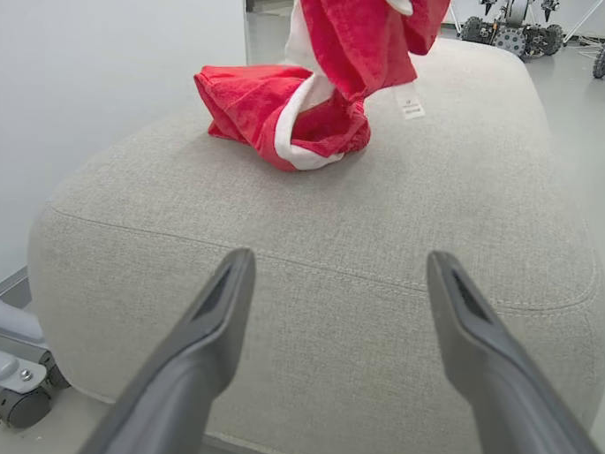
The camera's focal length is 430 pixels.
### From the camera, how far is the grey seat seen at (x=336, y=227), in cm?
35.3 centimetres, roughly.

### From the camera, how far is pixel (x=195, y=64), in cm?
108.4 centimetres, roughly.

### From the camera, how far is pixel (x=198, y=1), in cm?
105.2 centimetres, roughly.

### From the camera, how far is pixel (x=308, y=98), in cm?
35.7 centimetres, roughly.

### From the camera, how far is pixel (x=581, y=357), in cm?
30.2 centimetres, roughly.

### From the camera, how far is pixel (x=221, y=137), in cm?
47.1 centimetres, roughly.

